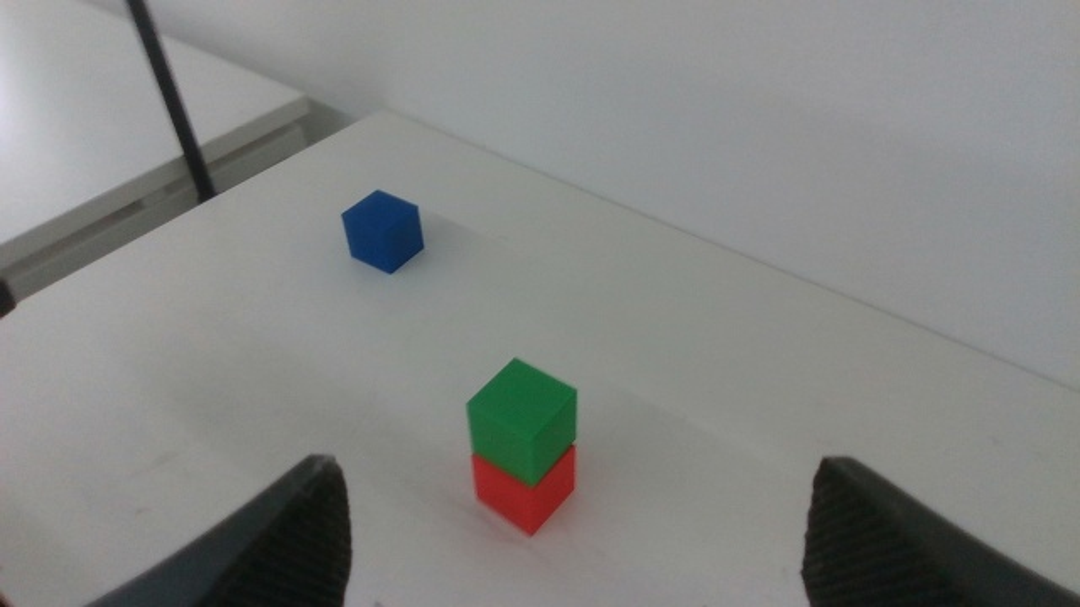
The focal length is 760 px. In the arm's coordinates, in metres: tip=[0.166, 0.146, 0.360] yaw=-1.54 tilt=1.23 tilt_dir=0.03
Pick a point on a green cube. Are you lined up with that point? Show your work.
Green cube: pixel (523, 408)
Going straight down, the gripper lands: below the picture
Gap right in the picture ≈ -0.015 m
Gap up in the picture ≈ 0.247 m
Picture right, in the arm's axes = (cos(yaw), sin(yaw)) = (cos(-1.54), sin(-1.54)) = (0.031, -1.000)
Picture up, in the arm's axes = (-sin(yaw), cos(yaw)) = (1.000, 0.031)
Move = gap right · picture right + gap up · picture up = -0.015 · (0.031, -1.000) + 0.247 · (1.000, 0.031) = (0.247, 0.023) m
Target = tip + move = (0.166, 0.146) + (0.247, 0.023) = (0.413, 0.169) m
Length of the move = √(0.247² + 0.023²) = 0.248 m
Lined up (within 0.02 m)? 0.248 ≥ 0.02, so no
